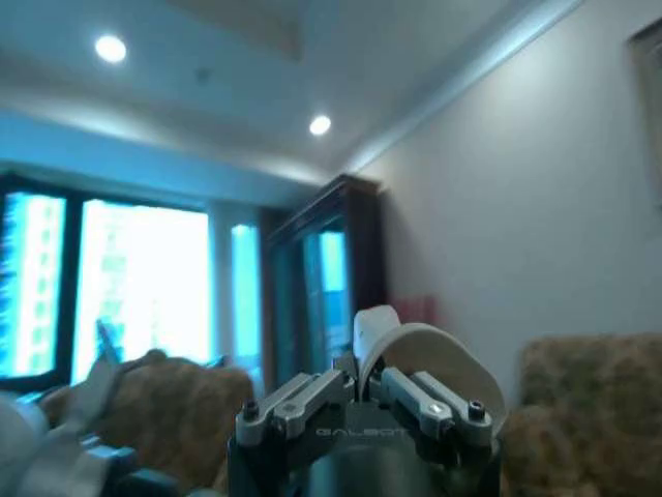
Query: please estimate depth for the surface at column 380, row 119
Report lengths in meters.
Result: 3.072 m
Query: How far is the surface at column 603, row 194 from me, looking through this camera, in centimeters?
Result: 169.4 cm
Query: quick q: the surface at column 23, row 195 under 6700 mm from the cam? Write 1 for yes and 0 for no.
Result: 1
